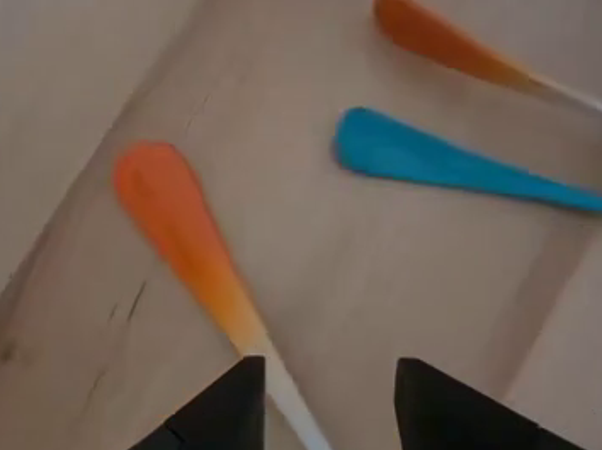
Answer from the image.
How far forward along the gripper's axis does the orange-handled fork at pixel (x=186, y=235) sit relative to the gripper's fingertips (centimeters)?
about 5.1cm

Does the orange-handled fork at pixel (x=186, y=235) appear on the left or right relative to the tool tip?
left

